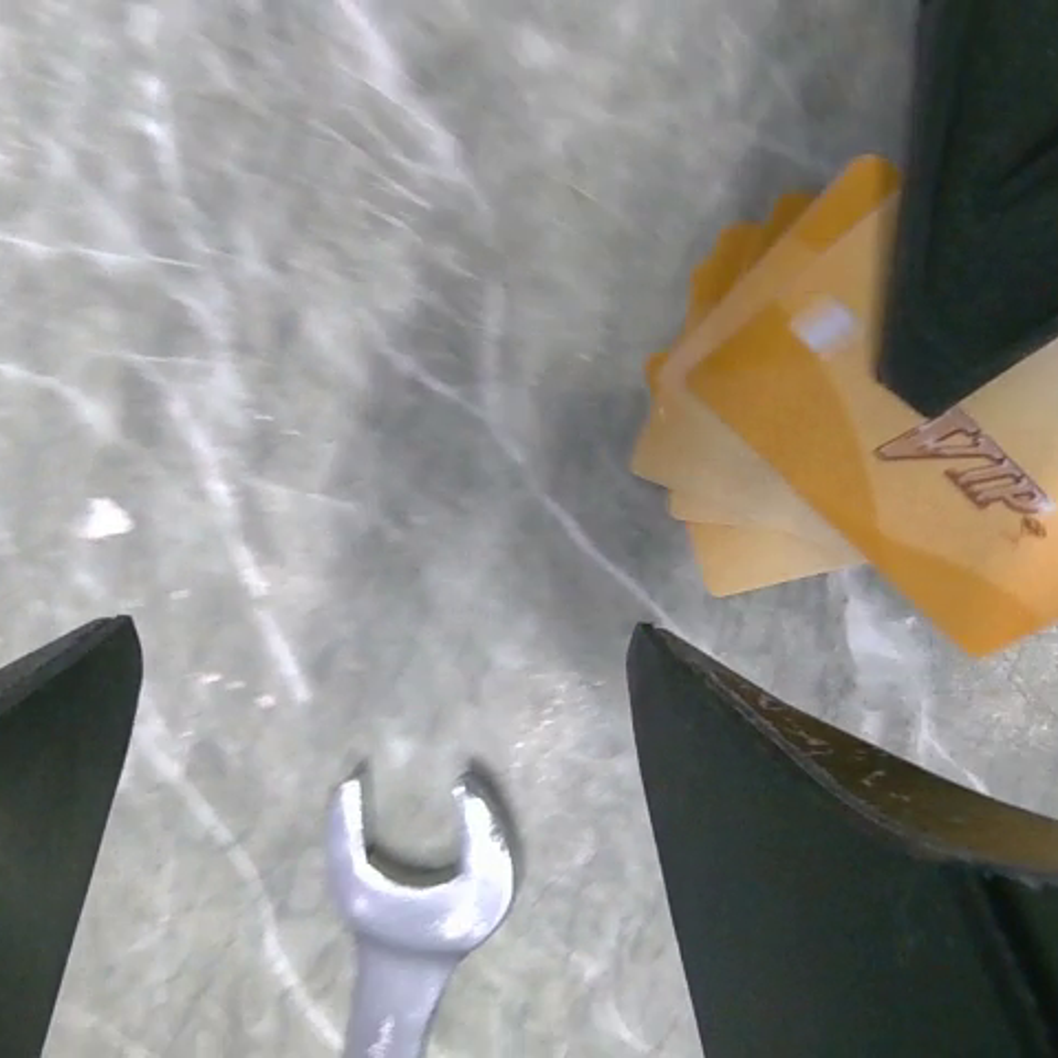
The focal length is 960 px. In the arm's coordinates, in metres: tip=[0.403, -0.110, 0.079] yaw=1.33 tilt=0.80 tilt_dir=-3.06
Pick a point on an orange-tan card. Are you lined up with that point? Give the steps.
Orange-tan card: at (1015, 505)
Where the gripper would land if lowered vertically: (490, 571)
Error right in the image ≈ 0.100 m
Error up in the image ≈ 0.021 m
Image right, in the arm's axes = (cos(yaw), sin(yaw)) = (cos(1.33), sin(1.33)) = (0.238, 0.971)
Image up, in the arm's axes = (-sin(yaw), cos(yaw)) = (-0.971, 0.238)
Move = error right × image right + error up × image up = 0.100 × (0.238, 0.971) + 0.021 × (-0.971, 0.238) = (0.003, 0.102) m
New position = tip + move = (0.403, -0.110) + (0.003, 0.102) = (0.406, -0.008) m
Distance to move = √(0.003² + 0.102²) = 0.102 m
Lined up (within 0.02 m)? 0.102 ≥ 0.02, so no
